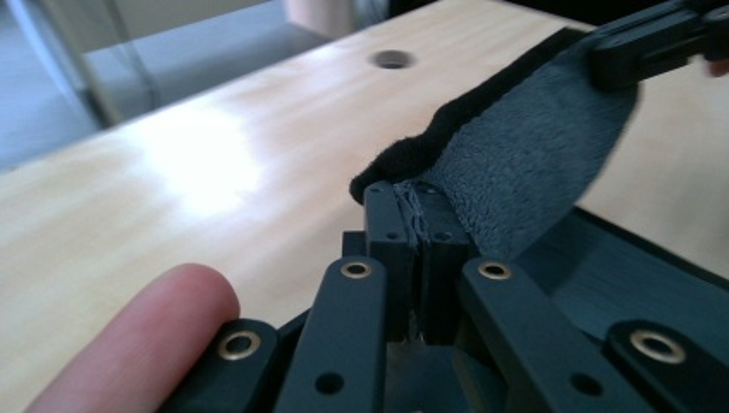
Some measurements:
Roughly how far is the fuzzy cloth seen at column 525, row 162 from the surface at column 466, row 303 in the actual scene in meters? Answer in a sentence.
The surface at column 466, row 303 lies at a distance from the fuzzy cloth seen at column 525, row 162 of about 0.115 metres.
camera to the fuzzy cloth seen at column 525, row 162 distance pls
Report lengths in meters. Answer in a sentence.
The distance from the camera to the fuzzy cloth seen at column 525, row 162 is 0.166 metres.
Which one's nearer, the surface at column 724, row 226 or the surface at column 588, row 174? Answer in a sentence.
Looking at the surface at column 724, row 226 and the surface at column 588, row 174, what sits nearer the lens is the surface at column 588, row 174.
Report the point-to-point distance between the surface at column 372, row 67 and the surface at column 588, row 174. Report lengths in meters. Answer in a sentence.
As the crow flies, the surface at column 372, row 67 to the surface at column 588, row 174 is 0.291 metres.
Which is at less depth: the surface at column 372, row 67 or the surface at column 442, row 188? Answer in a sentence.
Looking at the surface at column 372, row 67 and the surface at column 442, row 188, what sits nearer the lens is the surface at column 442, row 188.
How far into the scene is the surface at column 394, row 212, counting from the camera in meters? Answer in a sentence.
By my estimate, the surface at column 394, row 212 is 0.100 metres from the camera.
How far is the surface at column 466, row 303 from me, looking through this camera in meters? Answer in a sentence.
The z-distance from the camera to the surface at column 466, row 303 is 0.072 metres.
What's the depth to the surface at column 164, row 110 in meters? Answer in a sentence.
The surface at column 164, row 110 lies at roughly 0.361 metres from the camera.
